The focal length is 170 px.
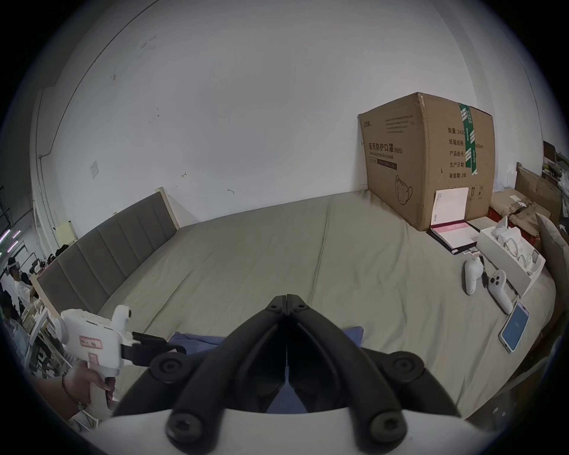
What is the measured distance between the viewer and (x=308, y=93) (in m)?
0.797

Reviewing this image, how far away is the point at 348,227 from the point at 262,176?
665mm

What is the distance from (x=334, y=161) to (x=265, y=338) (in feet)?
3.554

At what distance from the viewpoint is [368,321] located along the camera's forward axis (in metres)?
0.291

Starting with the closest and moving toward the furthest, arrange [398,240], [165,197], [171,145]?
[398,240] < [171,145] < [165,197]

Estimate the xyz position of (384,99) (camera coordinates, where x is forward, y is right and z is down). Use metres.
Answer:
(0.750, 0.643, -0.825)

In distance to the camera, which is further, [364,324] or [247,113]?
[247,113]

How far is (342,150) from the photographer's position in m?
0.949

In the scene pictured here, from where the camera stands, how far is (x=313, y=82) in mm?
757

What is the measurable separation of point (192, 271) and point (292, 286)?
0.437 m

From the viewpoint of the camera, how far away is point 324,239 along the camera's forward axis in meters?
0.611

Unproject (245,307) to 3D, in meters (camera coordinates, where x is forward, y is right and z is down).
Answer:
(0.403, -0.102, 0.210)

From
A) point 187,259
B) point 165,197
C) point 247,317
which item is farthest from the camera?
point 165,197

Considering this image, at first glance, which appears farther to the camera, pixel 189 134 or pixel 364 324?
pixel 189 134

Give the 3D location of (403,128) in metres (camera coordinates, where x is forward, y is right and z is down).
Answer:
(0.452, 0.445, -0.371)

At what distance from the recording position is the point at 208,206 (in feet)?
3.859

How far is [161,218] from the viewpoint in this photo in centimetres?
106.7

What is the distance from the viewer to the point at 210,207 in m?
1.180

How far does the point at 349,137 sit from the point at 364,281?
89.5 centimetres

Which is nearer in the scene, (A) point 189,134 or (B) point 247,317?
(B) point 247,317

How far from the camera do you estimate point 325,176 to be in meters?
1.036

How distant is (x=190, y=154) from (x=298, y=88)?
84.6 centimetres

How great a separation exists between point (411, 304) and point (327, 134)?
0.974 m
